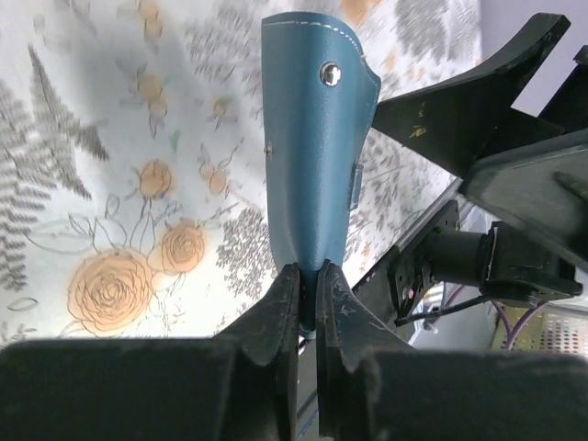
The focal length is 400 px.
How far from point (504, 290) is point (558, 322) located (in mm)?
513

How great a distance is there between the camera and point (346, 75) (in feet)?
0.407

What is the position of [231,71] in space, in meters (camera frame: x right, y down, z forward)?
(-0.036, -0.087, 0.233)

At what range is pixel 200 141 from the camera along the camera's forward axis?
0.725 ft

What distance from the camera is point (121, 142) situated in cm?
18.8

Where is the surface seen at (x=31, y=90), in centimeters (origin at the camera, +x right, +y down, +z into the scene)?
(-10.2, -5.1, 16.0)

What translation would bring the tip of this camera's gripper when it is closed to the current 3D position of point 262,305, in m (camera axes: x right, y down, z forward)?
(-0.014, 0.001, -0.050)

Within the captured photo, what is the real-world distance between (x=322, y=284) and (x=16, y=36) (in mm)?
149

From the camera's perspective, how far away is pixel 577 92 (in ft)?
0.678

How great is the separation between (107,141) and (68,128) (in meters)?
0.016

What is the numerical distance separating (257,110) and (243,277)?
0.105 metres

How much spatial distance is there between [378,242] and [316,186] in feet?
0.882

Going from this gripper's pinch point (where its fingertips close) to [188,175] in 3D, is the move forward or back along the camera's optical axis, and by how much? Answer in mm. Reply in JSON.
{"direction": "forward", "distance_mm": 68}

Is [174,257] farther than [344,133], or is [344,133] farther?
[174,257]

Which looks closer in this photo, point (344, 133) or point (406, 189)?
point (344, 133)

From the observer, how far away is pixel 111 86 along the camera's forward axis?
18.3cm

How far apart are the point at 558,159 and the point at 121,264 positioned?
7.38 inches

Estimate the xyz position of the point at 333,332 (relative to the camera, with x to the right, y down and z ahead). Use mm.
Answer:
(8, 23, 81)

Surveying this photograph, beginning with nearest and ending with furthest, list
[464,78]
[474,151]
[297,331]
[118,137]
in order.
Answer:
1. [297,331]
2. [118,137]
3. [464,78]
4. [474,151]

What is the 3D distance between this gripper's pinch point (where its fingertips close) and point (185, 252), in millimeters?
95

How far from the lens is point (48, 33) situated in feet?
0.534

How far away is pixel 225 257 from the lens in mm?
240

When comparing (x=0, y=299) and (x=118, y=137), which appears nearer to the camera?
(x=0, y=299)

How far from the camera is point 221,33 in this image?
227 mm

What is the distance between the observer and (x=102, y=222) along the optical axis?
0.603 ft

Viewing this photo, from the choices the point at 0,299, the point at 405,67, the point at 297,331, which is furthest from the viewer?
the point at 405,67

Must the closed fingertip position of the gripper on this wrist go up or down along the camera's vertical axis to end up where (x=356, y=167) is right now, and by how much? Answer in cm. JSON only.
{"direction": "up", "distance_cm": 3.9}
